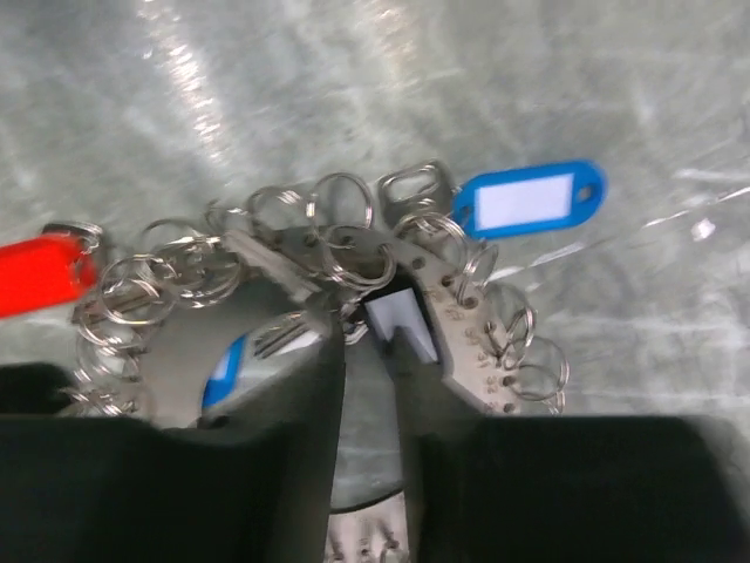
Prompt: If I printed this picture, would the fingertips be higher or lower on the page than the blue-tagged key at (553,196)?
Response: In the picture, the fingertips appear lower than the blue-tagged key at (553,196).

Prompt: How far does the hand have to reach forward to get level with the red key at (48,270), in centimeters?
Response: Around 1.1 centimeters forward.

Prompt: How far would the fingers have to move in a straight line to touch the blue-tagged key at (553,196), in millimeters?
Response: 74 millimeters, roughly.

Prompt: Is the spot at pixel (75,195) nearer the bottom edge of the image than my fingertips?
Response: No.

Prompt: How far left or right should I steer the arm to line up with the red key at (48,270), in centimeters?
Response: That's 9.9 centimeters to the left.

